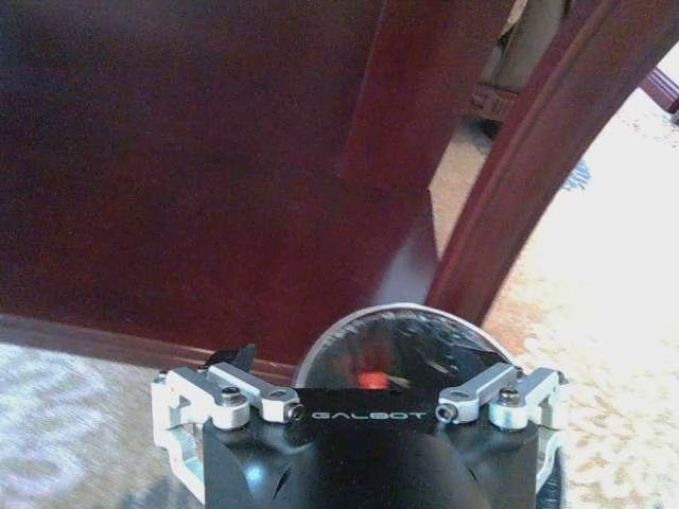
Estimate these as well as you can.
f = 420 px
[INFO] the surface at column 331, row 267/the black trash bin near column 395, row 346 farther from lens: the surface at column 331, row 267
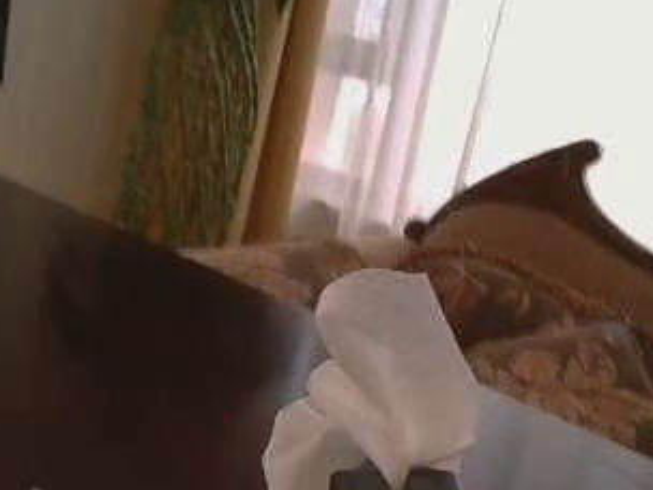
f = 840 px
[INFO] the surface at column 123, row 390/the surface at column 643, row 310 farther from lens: the surface at column 643, row 310
